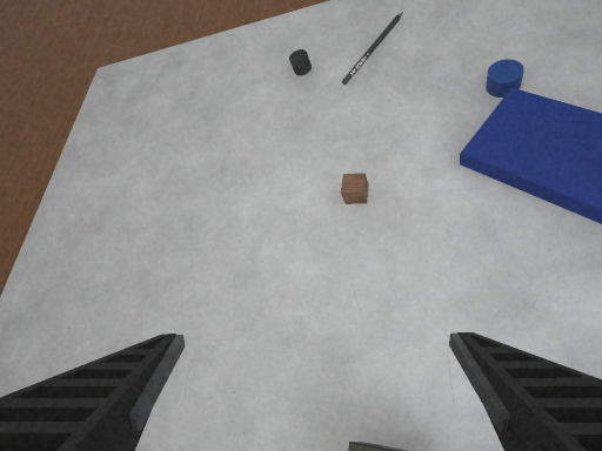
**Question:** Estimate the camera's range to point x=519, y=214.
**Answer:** Approximately 37.3 cm.

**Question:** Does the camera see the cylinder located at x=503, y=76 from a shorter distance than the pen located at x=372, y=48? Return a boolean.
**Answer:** true

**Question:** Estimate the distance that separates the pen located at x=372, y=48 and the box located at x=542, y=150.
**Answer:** They're about 27.4 cm apart.

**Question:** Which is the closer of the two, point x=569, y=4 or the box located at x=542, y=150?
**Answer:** The box located at x=542, y=150 is closer.

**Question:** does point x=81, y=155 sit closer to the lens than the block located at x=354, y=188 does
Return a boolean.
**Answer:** false

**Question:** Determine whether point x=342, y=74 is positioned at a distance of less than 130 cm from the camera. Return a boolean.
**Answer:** true

